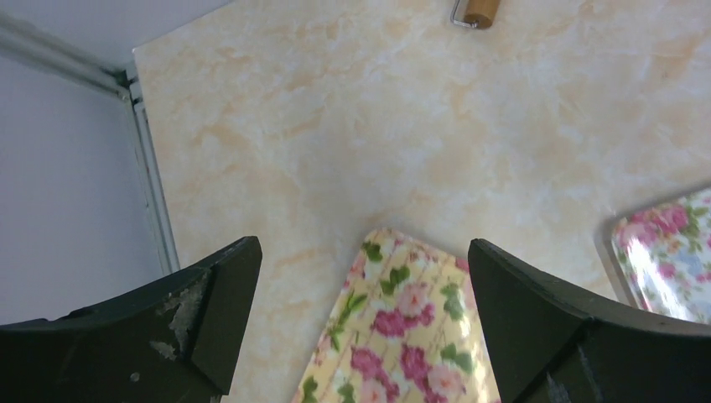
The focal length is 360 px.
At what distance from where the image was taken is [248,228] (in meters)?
0.418

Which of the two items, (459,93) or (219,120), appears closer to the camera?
(459,93)

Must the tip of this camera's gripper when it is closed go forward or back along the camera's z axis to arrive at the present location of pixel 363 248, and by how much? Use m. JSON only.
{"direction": "forward", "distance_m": 0.225}

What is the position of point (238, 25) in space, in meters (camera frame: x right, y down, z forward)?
(-0.151, -0.215, 0.441)

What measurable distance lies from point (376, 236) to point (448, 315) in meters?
0.106

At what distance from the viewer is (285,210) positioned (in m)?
0.410

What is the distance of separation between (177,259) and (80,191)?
131 millimetres

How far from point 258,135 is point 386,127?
0.494 ft

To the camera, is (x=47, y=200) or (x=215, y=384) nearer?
(x=215, y=384)

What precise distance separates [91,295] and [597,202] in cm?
52.5

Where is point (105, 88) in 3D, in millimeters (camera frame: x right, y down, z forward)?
(-349, -154, 488)

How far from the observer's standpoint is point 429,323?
362 mm

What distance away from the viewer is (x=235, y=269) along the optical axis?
120 mm

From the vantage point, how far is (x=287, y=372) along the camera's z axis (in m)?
0.395

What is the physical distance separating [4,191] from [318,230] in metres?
0.299

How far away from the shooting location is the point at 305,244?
1.315 ft

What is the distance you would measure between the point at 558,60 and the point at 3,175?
54.9 centimetres

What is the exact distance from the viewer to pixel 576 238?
34.1 centimetres

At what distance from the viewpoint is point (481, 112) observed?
0.370 m

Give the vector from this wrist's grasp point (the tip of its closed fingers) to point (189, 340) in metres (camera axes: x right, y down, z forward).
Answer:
(-0.043, 0.015, -0.059)

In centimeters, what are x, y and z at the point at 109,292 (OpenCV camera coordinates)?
(-28.6, 10.3, 40.6)

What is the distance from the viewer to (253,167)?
0.422 metres

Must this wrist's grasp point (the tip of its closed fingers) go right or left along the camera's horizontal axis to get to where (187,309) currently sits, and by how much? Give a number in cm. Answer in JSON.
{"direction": "left", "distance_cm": 4.3}

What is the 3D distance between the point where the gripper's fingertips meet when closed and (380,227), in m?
0.236

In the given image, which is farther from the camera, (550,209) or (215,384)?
(550,209)

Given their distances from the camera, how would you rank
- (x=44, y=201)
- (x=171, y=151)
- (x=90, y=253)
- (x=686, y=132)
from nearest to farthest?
(x=686, y=132)
(x=44, y=201)
(x=90, y=253)
(x=171, y=151)

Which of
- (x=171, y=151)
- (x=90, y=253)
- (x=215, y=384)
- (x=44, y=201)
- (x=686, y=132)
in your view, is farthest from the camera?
(x=171, y=151)
